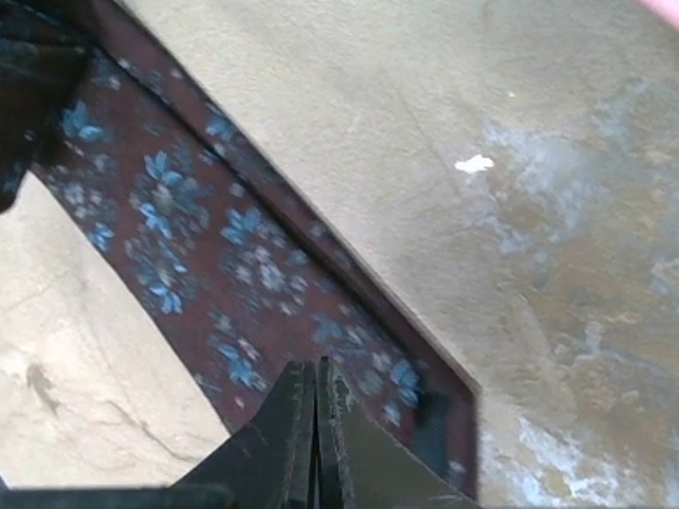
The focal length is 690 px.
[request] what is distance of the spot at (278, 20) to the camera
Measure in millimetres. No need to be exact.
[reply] It's 183 mm away.
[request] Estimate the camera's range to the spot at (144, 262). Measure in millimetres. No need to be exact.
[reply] About 216 mm.
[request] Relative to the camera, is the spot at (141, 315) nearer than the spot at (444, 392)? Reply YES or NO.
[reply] NO
